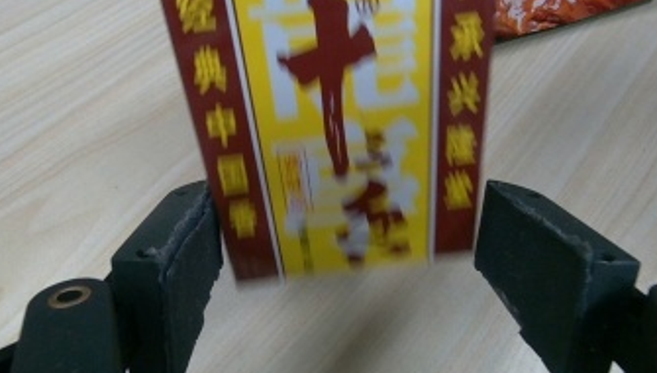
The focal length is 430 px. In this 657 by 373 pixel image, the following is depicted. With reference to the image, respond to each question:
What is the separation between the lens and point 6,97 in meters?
0.19

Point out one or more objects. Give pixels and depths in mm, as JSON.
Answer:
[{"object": "box", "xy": [336, 106], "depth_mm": 73}]

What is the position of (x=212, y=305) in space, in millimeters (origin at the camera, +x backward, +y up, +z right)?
(-145, -41, -40)

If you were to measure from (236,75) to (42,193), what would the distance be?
0.464ft

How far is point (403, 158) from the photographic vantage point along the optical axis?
7.8cm

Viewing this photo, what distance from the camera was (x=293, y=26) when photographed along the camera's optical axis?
6.8 centimetres

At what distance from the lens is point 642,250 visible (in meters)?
0.15

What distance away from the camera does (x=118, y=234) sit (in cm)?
15.8

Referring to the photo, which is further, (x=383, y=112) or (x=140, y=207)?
(x=140, y=207)

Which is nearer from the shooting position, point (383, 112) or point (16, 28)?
point (383, 112)

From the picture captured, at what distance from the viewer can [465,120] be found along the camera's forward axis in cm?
7.6

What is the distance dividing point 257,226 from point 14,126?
169 mm

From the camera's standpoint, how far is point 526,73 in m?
0.20

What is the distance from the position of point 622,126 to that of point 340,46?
0.17 meters

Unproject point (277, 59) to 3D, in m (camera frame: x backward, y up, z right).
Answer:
(-0.070, 0.021, -0.008)

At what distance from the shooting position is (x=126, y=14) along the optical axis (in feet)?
0.73

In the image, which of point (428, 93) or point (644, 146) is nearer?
point (428, 93)

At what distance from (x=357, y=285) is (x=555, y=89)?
0.13 metres
